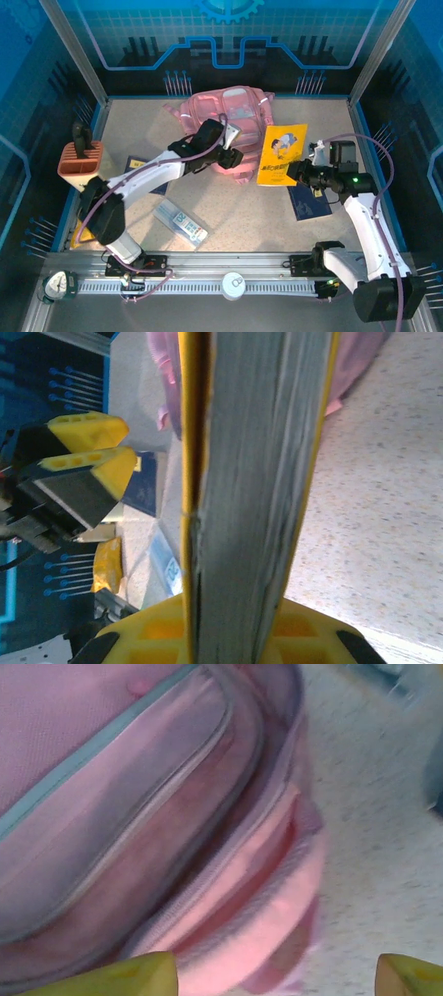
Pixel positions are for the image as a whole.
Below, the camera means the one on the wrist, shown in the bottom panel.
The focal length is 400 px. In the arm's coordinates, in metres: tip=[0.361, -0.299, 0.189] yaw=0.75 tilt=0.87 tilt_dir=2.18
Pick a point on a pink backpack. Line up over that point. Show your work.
Pink backpack: pixel (97, 769)
Spot straight below the gripper: (236, 983)
Error right in the picture ≈ -0.086 m
Error up in the picture ≈ 0.114 m
Picture right, in the arm's axes = (cos(yaw), sin(yaw)) = (cos(0.75), sin(0.75)) = (0.732, 0.682)
Picture up, in the arm's axes = (-sin(yaw), cos(yaw)) = (-0.682, 0.732)
Move = error right * picture right + error up * picture up = -0.086 * (0.732, 0.682) + 0.114 * (-0.682, 0.732) = (-0.141, 0.025) m
Target = tip + move = (0.361, -0.299) + (-0.141, 0.025) = (0.220, -0.274) m
Distance to move = sqrt((-0.141)^2 + 0.025^2) = 0.143 m
Lined up already (within 0.02 m)? 0.143 >= 0.02, so no
